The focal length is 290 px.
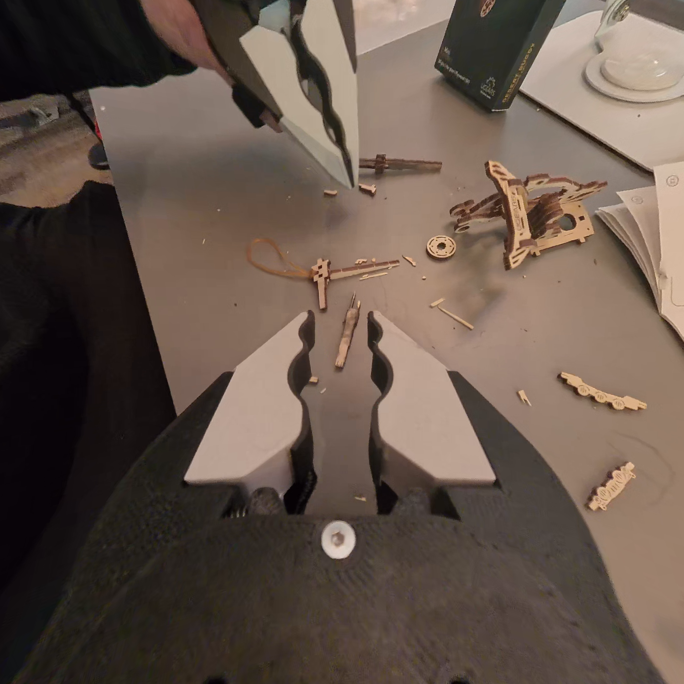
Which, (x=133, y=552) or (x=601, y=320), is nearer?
(x=133, y=552)

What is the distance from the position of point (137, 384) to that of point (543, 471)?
9.12 inches

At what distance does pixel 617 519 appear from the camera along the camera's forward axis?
14.0 centimetres

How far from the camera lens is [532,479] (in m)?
0.06

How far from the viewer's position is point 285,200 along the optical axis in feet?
0.84

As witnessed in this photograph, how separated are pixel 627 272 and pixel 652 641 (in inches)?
7.70

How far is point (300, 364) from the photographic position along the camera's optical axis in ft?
0.33

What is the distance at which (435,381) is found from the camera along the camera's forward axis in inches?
3.54

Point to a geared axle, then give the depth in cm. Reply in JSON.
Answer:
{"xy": [399, 164], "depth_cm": 24.7}

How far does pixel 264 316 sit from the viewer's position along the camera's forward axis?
210 millimetres

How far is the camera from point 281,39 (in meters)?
0.17

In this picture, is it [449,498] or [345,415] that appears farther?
[345,415]

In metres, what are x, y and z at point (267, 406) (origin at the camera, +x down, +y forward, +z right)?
(0.018, 0.080, -0.021)

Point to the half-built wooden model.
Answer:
(525,218)

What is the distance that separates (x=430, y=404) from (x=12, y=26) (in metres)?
0.36

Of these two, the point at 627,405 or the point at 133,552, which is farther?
the point at 627,405

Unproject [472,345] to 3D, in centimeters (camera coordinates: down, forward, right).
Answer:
(0.2, 18.4, 8.4)

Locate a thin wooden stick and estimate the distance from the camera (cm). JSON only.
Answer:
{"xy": [346, 340], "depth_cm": 19.0}

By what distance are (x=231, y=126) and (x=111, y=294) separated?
220mm

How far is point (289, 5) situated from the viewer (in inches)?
6.96
